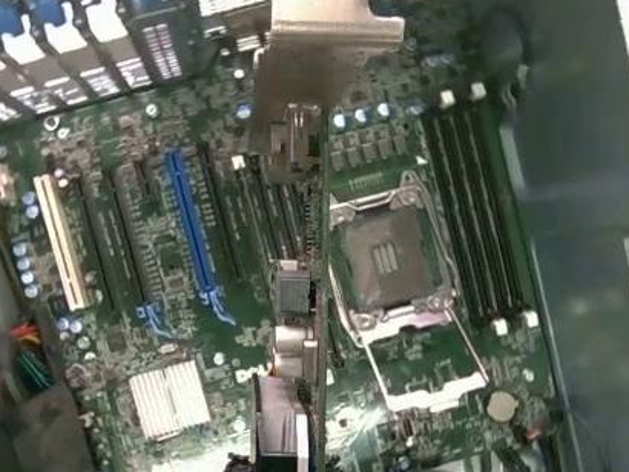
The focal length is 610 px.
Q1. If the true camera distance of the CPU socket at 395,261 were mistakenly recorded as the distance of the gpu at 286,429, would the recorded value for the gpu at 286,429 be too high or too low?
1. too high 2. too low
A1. 1

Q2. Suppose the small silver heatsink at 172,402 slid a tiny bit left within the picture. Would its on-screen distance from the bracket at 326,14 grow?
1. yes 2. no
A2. 1

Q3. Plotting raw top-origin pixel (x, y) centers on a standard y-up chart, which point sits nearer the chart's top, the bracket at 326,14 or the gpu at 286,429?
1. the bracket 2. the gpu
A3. 2

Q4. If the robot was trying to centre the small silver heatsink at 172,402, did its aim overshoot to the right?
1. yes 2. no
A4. 1

